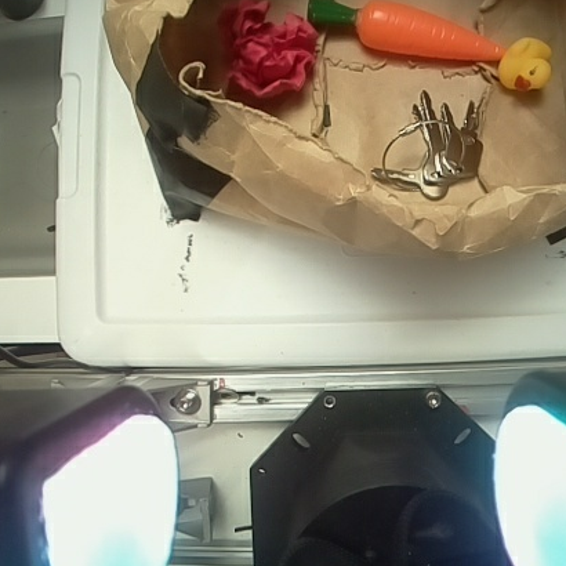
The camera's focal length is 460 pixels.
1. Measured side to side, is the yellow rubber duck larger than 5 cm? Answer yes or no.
no
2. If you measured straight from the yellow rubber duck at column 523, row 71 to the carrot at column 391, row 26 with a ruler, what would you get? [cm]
8.2 cm
